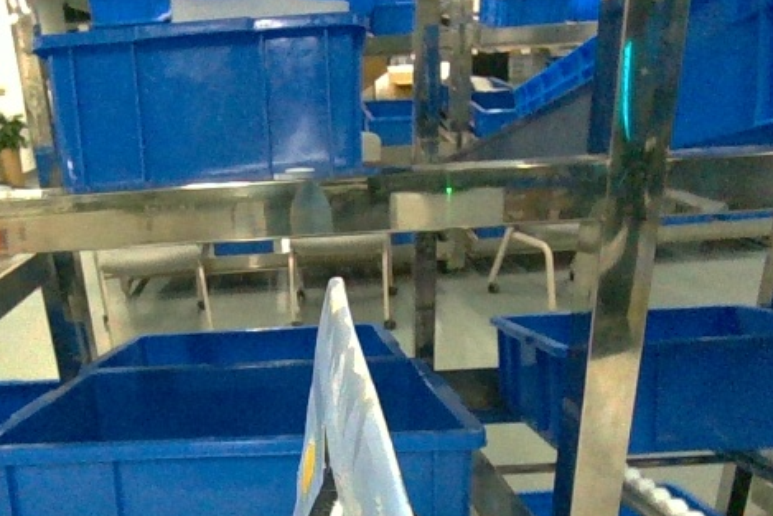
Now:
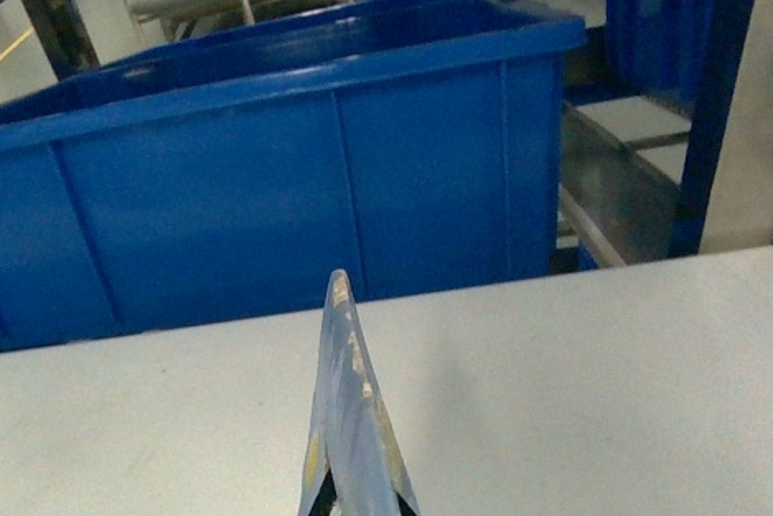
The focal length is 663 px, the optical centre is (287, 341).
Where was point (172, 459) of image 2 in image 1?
out of view
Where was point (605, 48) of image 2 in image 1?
[499, 384]
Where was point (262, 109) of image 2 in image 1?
[272, 457]
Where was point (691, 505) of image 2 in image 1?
out of view
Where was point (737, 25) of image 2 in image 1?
[570, 462]
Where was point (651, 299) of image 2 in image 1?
out of view
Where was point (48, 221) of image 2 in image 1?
[92, 513]
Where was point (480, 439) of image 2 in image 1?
out of view
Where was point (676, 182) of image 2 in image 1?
out of view
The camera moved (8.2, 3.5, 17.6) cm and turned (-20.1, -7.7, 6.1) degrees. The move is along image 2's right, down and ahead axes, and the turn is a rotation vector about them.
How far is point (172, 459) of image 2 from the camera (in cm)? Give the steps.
Same point in image 1: out of view, so can't triangulate
Estimated depth: about 34.4 cm
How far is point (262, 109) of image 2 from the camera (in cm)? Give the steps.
Same point in image 1: (272, 457)
Lens distortion: small
Corrected for the turn = (272, 457) rotated by (20.1, 7.7, -6.1) degrees = (362, 218)
Parallax in y = 218 - 109 = 109 px
Pixels from centre = 218 - 341 = -123 px
Depth = (focal length * move down - pixels from centre * move ahead) / parallax = (663 * 3.5 - (-123) * 17.6) / 109 = (2320.5 - (-2164.8)) / 109 = 4485.3 / 109 = 41.1 cm
